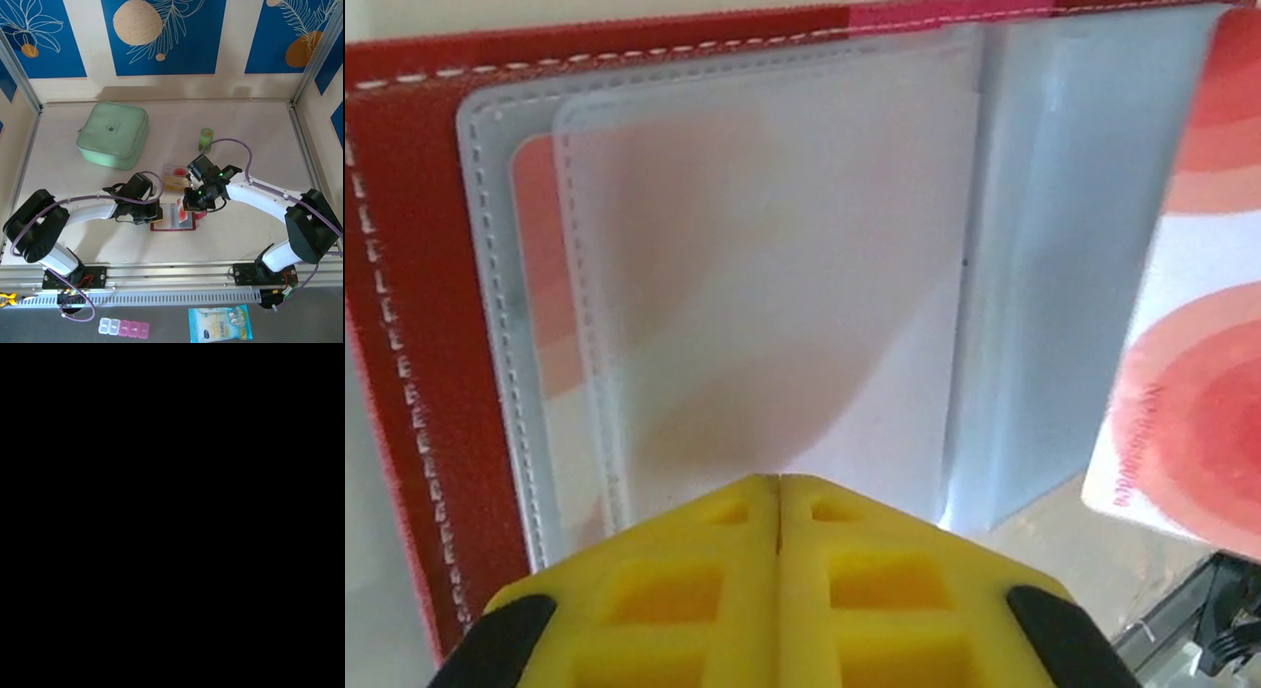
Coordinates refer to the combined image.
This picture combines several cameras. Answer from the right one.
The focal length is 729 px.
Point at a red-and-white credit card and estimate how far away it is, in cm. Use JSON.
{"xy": [1248, 302], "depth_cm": 11.0}
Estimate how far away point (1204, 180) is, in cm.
11.4
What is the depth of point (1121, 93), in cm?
11.7
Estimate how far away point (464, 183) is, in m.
0.067
